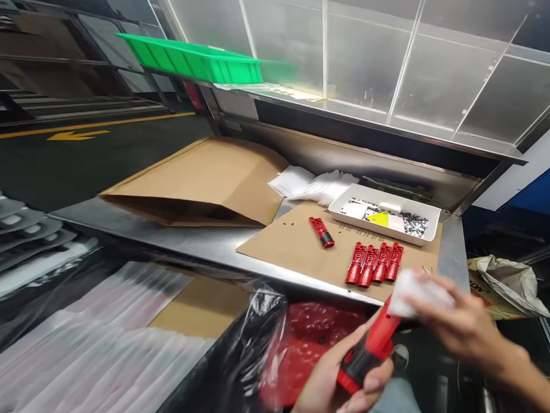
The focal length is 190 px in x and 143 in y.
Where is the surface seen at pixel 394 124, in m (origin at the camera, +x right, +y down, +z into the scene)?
(0.313, -0.331, 0.473)

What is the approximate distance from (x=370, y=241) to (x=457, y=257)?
32.4 centimetres

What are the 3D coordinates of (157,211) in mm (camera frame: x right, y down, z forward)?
(-292, 17, 800)

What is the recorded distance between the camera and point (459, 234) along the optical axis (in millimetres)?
499

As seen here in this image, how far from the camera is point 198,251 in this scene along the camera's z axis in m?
0.712

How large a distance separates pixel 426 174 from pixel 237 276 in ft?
2.813

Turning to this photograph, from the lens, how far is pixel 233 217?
733mm

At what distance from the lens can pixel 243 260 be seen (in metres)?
0.639

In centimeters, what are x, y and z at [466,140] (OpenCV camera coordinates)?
(57.3, -29.9, 41.2)

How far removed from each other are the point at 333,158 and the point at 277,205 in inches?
12.99

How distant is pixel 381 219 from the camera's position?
0.604 meters

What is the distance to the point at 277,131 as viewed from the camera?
85.5 cm

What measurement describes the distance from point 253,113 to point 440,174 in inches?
31.47

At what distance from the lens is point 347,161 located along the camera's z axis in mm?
768

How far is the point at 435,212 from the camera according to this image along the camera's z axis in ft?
1.844

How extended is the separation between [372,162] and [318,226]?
1.384 feet

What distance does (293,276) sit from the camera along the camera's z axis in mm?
564
